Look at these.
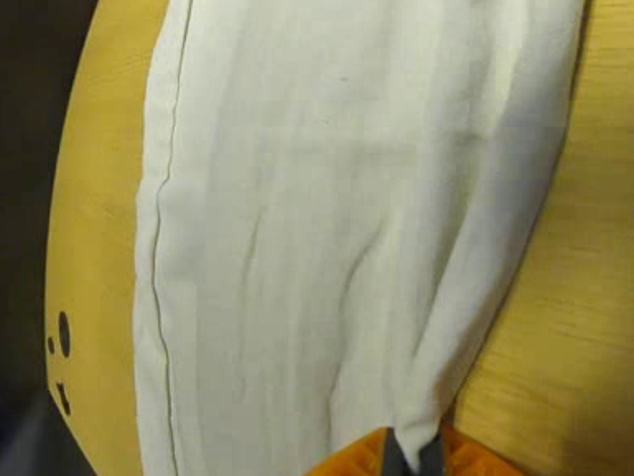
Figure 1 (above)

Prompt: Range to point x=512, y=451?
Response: 12.4 centimetres

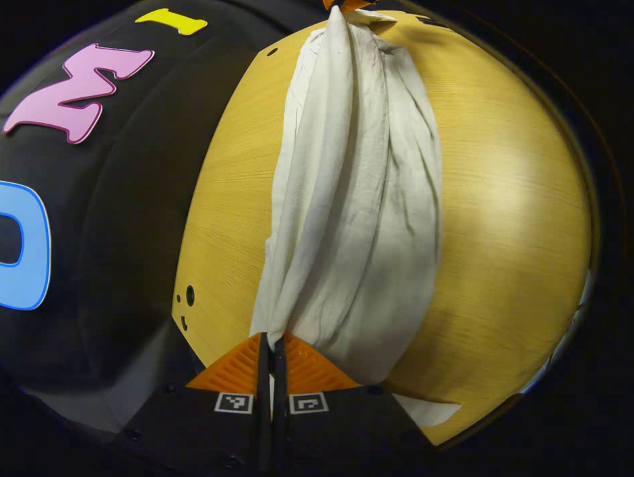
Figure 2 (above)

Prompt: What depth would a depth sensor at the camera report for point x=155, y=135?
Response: 34.8 centimetres

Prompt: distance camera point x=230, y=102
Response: 50.5 centimetres

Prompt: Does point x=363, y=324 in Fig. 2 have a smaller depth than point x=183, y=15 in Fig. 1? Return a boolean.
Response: true

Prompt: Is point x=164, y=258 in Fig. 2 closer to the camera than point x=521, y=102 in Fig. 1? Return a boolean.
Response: false

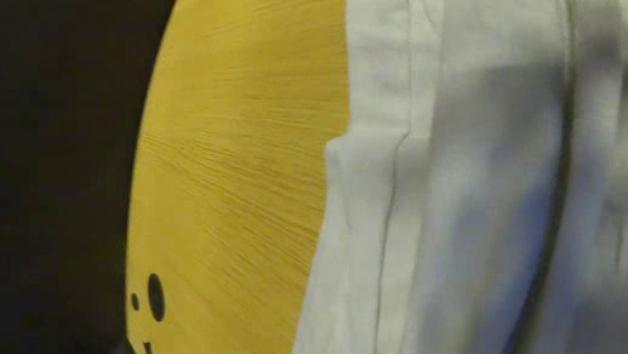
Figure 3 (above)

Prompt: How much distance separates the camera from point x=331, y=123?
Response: 18.0 centimetres

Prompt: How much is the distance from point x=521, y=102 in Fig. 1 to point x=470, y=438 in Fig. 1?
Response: 10.4 centimetres

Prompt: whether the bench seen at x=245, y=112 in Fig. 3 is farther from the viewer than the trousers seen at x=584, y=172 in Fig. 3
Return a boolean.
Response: true

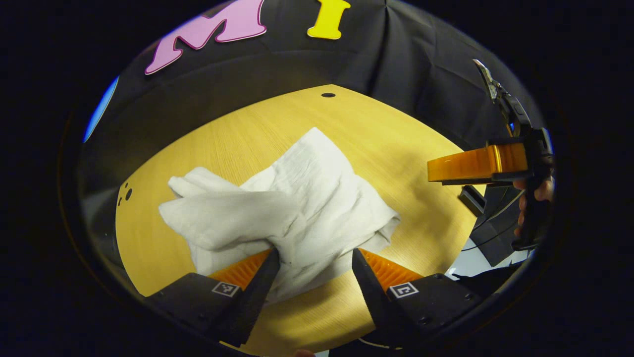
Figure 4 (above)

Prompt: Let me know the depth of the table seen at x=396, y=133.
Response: 34.6 centimetres

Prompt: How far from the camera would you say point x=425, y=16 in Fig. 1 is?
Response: 14.5 centimetres

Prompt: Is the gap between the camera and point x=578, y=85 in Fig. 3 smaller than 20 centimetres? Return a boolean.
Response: true

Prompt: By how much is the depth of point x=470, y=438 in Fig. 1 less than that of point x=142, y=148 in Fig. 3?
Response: 30.2 centimetres

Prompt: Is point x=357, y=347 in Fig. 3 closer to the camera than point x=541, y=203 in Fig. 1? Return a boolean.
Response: false

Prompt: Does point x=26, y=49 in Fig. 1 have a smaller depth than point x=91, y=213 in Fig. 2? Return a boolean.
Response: false

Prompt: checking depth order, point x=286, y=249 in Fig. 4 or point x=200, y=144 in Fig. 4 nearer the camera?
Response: point x=286, y=249 in Fig. 4

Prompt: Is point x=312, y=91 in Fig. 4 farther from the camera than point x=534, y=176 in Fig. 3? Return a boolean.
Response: true

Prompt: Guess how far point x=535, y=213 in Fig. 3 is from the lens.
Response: 9.6 centimetres

